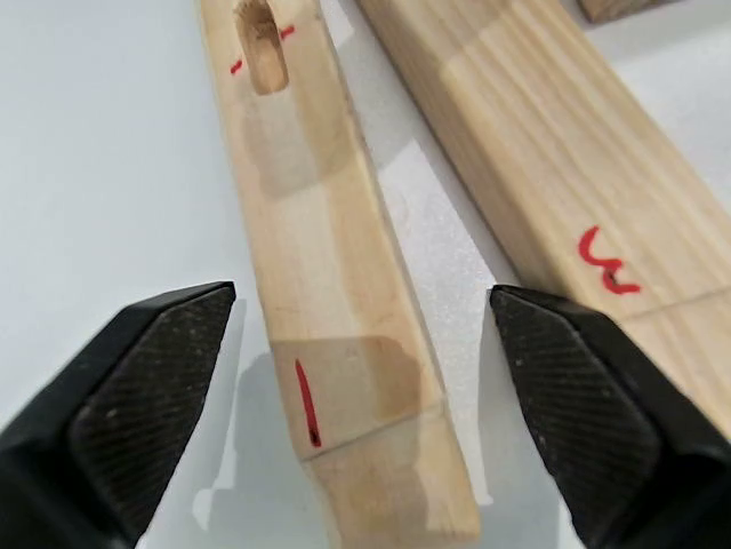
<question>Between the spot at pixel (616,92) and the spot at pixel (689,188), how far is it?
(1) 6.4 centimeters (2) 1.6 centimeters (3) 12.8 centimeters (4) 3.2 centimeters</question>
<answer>(4) 3.2 centimeters</answer>
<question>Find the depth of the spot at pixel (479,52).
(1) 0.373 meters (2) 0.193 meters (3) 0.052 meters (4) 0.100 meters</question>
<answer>(4) 0.100 meters</answer>
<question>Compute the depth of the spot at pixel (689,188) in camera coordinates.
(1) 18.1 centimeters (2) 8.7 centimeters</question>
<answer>(2) 8.7 centimeters</answer>
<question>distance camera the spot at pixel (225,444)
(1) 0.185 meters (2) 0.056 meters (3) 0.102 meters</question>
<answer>(3) 0.102 meters</answer>
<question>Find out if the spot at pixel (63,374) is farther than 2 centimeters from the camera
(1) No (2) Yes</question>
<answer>(2) Yes</answer>
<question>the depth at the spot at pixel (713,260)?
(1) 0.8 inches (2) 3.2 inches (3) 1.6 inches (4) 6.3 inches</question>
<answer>(2) 3.2 inches</answer>
